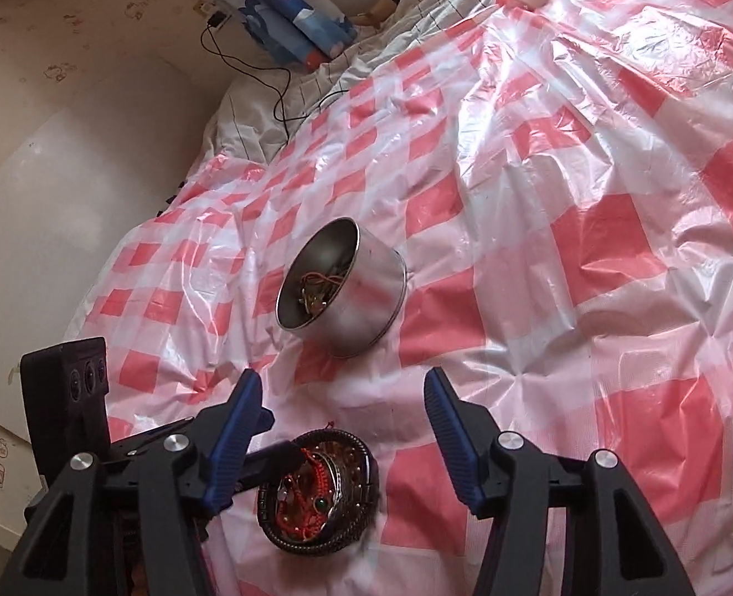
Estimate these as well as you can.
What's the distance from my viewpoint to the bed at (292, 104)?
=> 0.762 meters
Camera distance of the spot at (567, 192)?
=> 0.158 meters
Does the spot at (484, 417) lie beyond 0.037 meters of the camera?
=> yes
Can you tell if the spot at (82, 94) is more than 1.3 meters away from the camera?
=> no
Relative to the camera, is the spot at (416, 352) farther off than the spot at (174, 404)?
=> no
